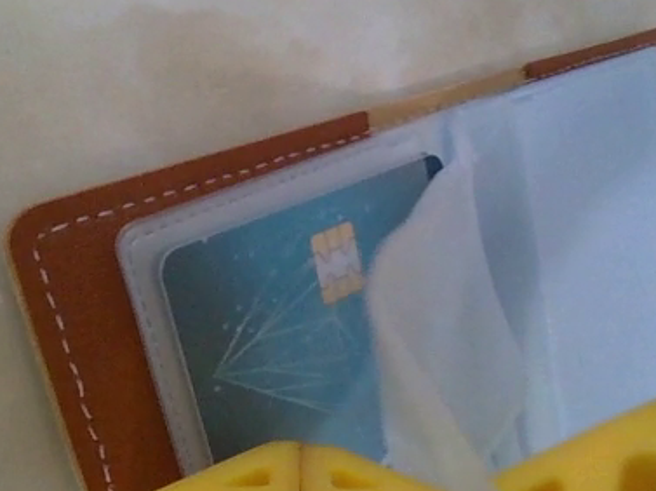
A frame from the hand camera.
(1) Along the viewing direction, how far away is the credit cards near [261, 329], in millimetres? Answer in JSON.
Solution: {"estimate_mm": 100}
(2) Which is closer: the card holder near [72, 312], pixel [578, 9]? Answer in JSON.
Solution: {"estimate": "card holder near [72, 312]"}
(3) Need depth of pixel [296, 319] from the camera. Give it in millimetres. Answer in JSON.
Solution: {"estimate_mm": 104}
